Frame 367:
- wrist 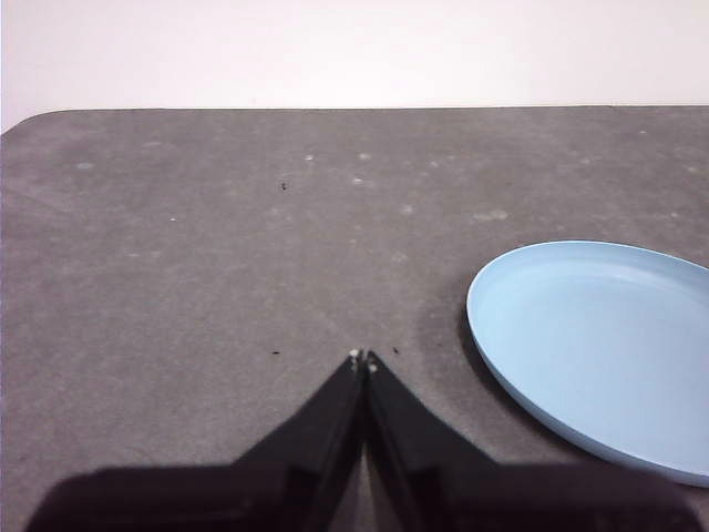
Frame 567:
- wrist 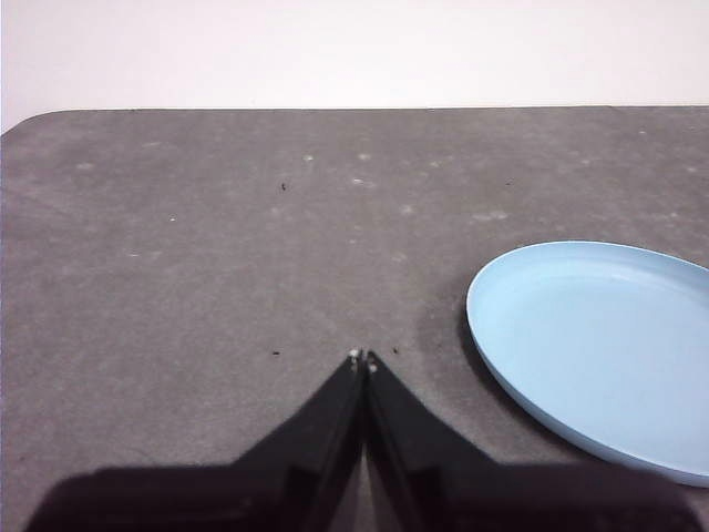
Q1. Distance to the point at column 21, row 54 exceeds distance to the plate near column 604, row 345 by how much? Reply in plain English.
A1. My estimate is 34.6 cm.

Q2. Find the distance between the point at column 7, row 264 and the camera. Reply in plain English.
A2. Depth: 37.4 cm.

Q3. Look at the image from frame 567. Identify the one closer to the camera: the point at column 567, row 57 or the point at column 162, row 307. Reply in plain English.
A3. It's the point at column 162, row 307.

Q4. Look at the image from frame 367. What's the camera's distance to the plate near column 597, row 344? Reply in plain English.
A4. That's 31.4 cm.

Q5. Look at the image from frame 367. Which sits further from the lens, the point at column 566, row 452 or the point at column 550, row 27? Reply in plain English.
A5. My answer is the point at column 550, row 27.

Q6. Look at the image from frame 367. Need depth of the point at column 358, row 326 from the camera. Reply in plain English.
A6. Roughly 32.7 cm from the viewpoint.

